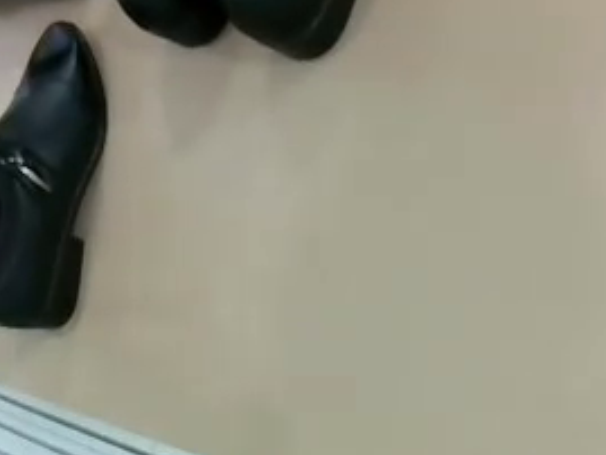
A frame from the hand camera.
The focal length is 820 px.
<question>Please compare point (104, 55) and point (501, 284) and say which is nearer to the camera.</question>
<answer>Closer: point (501, 284)</answer>
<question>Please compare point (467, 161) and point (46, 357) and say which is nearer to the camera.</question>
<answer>Closer: point (467, 161)</answer>
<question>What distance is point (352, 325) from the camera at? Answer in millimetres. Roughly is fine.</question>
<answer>Somewhere near 496mm.</answer>
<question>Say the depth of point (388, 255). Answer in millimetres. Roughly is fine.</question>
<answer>Looks like 494mm.</answer>
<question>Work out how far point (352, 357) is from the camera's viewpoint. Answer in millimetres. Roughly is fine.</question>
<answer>Close to 491mm.</answer>
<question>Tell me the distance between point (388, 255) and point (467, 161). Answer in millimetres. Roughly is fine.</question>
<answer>roughly 74mm</answer>
